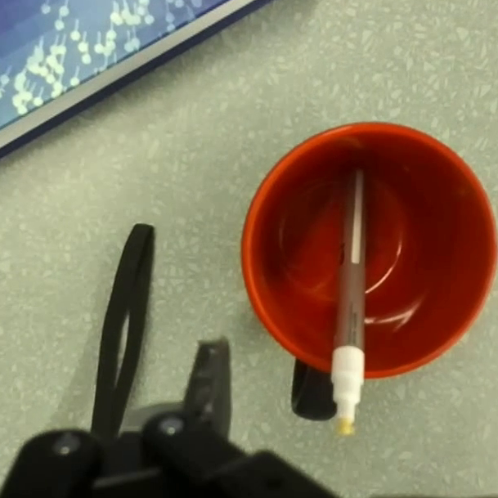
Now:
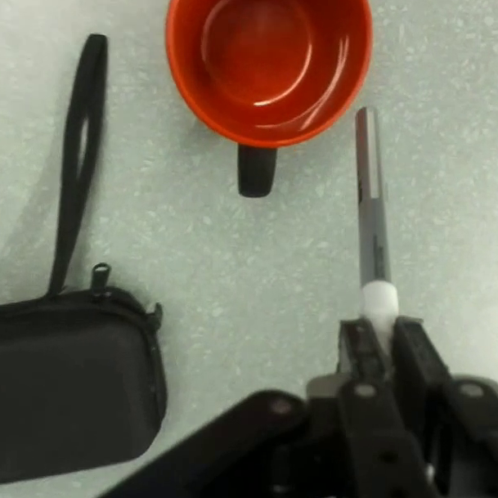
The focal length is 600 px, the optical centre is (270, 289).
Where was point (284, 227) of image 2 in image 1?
[357, 434]
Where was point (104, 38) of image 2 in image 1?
[150, 229]
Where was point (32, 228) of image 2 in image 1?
hidden
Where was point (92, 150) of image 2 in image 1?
[133, 351]
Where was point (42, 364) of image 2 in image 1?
out of view
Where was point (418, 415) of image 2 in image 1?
on the gripper
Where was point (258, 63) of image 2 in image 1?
[328, 254]
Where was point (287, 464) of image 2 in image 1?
on the gripper
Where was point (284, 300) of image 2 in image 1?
out of view
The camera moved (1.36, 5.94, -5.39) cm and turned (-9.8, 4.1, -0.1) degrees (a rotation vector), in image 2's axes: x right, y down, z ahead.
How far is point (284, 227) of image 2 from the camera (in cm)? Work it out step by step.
Match in image 1: (357, 434)
Lens distortion: small
Without the rotation = (357, 434) rotated by (9.8, -4.1, 0.1) degrees = (312, 328)
Parallax in y = 328 - 227 = 101 px
Pixels from centre = 328 - 289 = 39 px
Depth = (focal length * move down - pixels from centre * move ahead) / parallax = (600 * 5.94 - 39 * (-5.39)) / 101 = (3564 - (-210.21)) / 101 = 3774.21 / 101 = 37.4 cm
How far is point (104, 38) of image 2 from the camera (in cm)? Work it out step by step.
Match in image 1: (150, 229)
Lens distortion: small
Without the rotation = (150, 229) rotated by (9.8, -4.1, 0.1) degrees = (100, 120)
Parallax in y = 120 - 38 = 82 px
Pixels from centre = 120 - 289 = -169 px
Depth = (focal length * move down - pixels from centre * move ahead) / parallax = (600 * 5.94 - (-169) * (-5.39)) / 82 = (3564 - 910.91) / 82 = 2653.09 / 82 = 32.4 cm
